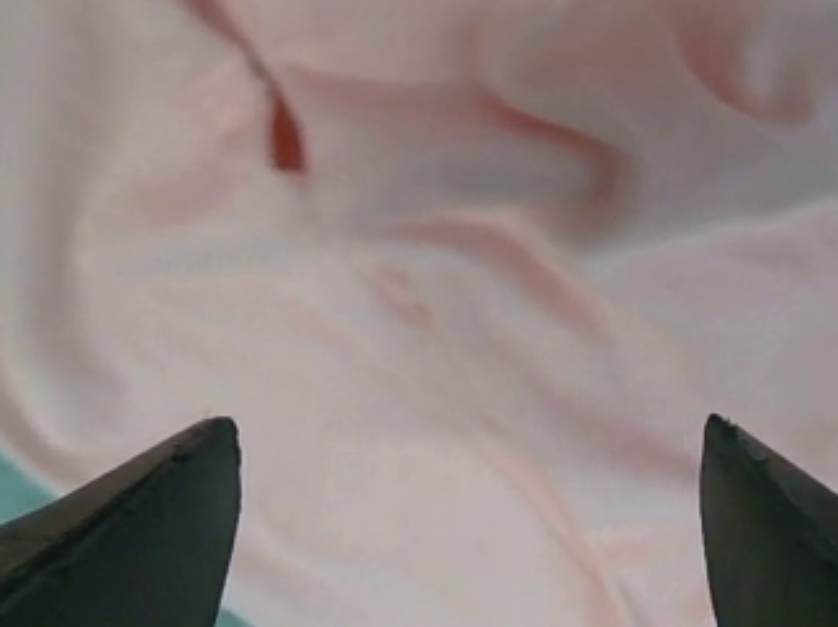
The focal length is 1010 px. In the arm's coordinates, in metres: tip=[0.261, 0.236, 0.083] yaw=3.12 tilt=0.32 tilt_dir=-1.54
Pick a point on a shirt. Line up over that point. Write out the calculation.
Shirt: pixel (507, 227)
Where the gripper would land: (485, 235)
Offset right in the image ≈ 0.004 m
Offset up in the image ≈ 0.001 m
Image right, in the arm's axes = (cos(yaw), sin(yaw)) = (cos(3.12), sin(3.12)) = (-1.000, 0.022)
Image up, in the arm's axes = (-sin(yaw), cos(yaw)) = (-0.022, -1.000)
Move = offset right · image right + offset up · image up = 0.004 · (-1.000, 0.022) + 0.001 · (-0.022, -1.000) = (-0.004, -0.001) m
Goal = tip + move = (0.261, 0.236) + (-0.004, -0.001) = (0.257, 0.235) m
Distance to move = √((-0.004)² + (-0.001)²) = 0.004 m
Lined up before the move (within 0.02 m)? 0.004 < 0.02, so yes
